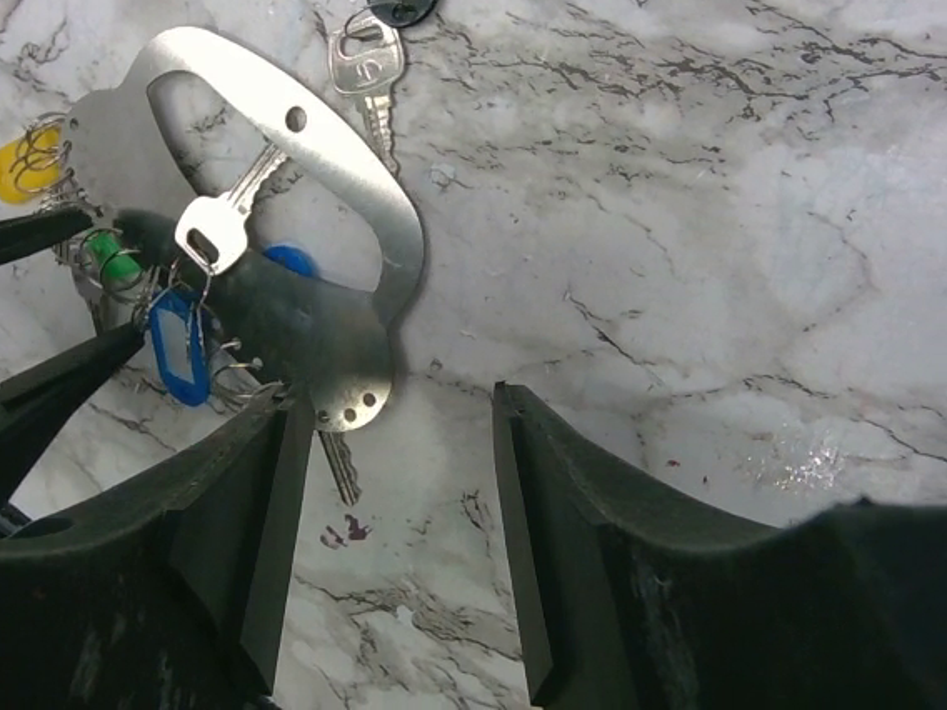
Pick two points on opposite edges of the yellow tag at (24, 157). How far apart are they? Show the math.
Real size: about 2.4 cm
Edges: (17, 138), (37, 193)
Size in pixels = sqrt((37 - 17)^2 + (193 - 138)^2) = 59 px
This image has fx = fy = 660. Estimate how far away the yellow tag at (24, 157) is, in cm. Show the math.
Depth = focal length * real size / size in pixels = 660 * 2.4 / 59 = 26.8 cm
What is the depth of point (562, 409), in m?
0.185
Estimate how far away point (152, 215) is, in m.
0.227
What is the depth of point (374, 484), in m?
0.216
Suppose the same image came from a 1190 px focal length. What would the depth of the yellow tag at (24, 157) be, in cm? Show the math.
Depth = focal length * real size / size in pixels = 1190 * 2.4 / 59 = 48.4 cm
